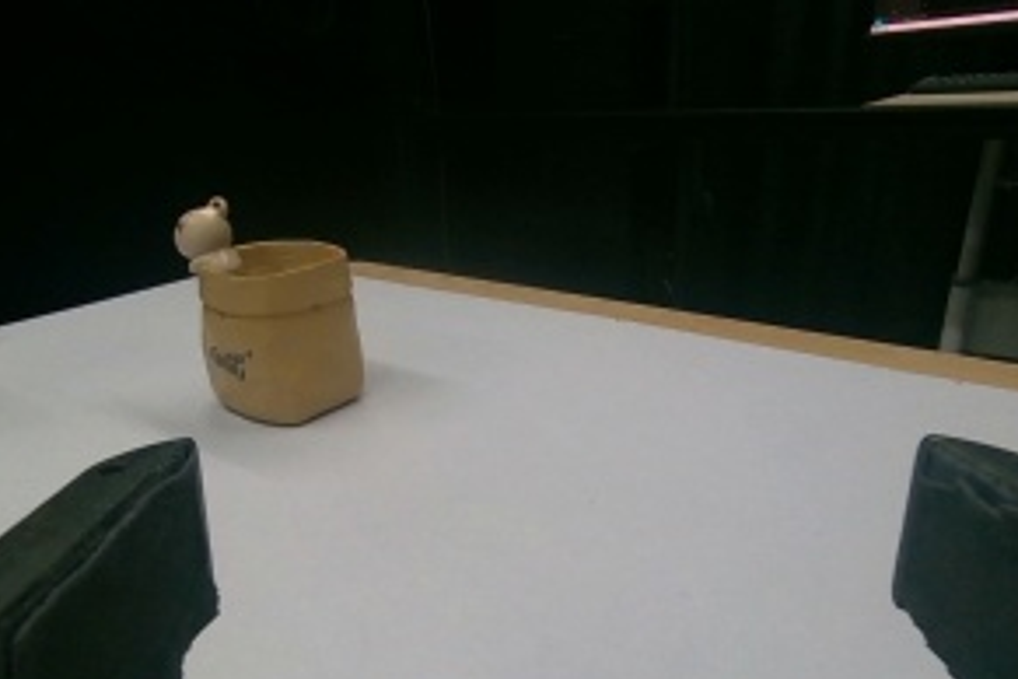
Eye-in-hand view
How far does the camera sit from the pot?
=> 359 millimetres.
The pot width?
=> 77 millimetres.
